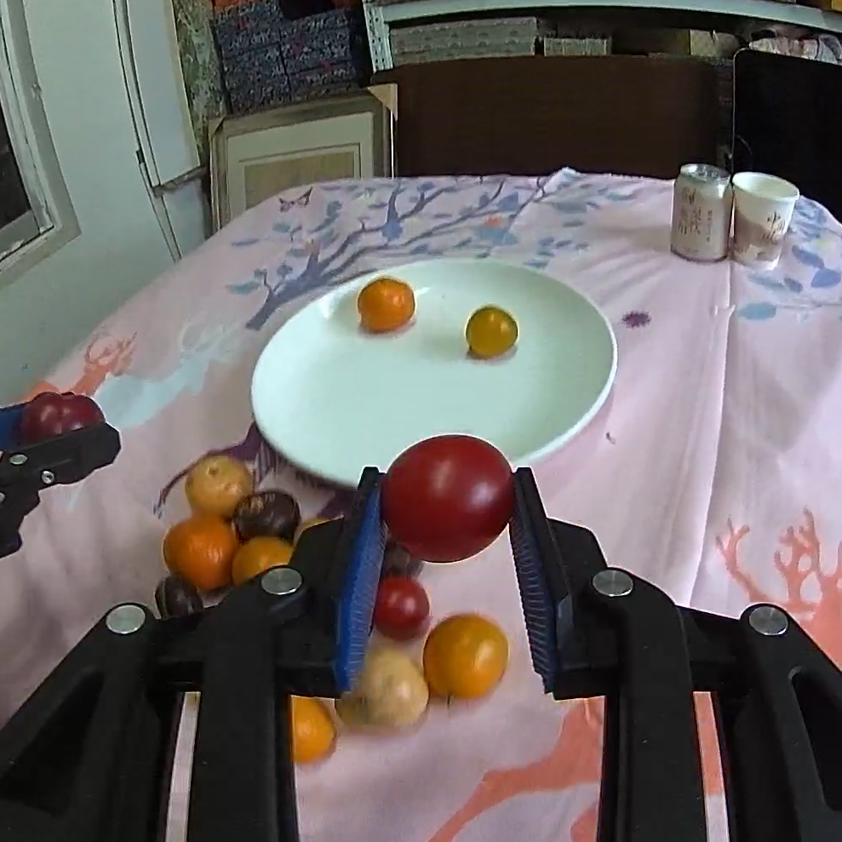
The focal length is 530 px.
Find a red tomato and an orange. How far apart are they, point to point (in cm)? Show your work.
Red tomato: pixel (448, 491), depth ≈ 10.8 cm
Orange: pixel (467, 649), depth ≈ 19.4 cm
Gap across the image ≈ 9.5 cm
Depth gap = 19.4 − 10.8 = 8.6 cm
Distance = √(gap across the image² + depth gap²) = √(9.5² + 8.6²) = 12.8 cm
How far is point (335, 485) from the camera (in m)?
0.32
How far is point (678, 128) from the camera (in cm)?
109.6
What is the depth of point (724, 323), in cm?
40.0
